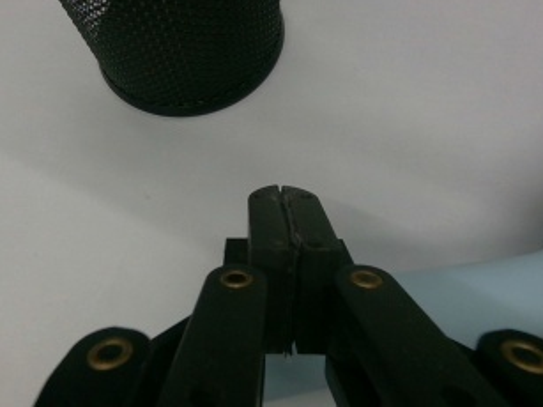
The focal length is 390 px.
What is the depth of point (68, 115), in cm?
16.3
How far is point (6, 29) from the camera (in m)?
0.185
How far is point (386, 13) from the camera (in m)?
0.167
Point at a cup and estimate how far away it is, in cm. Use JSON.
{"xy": [183, 43], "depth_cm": 12.5}
